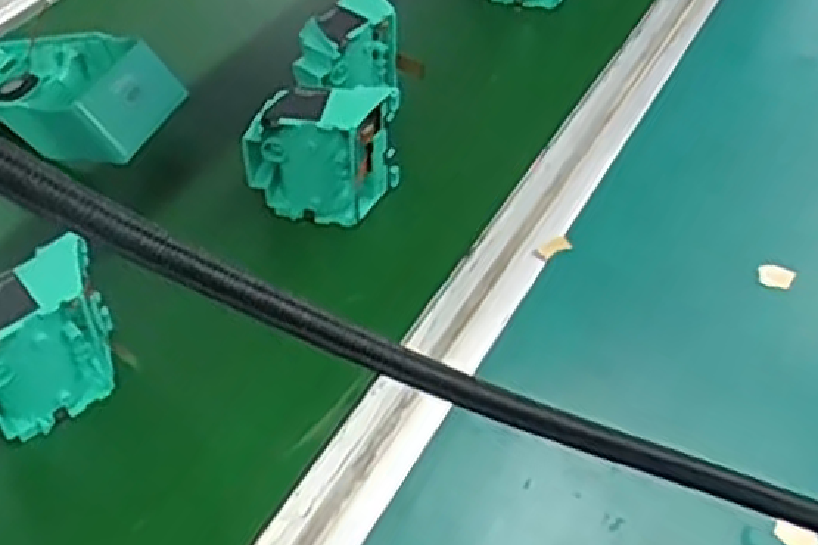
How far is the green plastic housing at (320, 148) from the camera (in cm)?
54.2
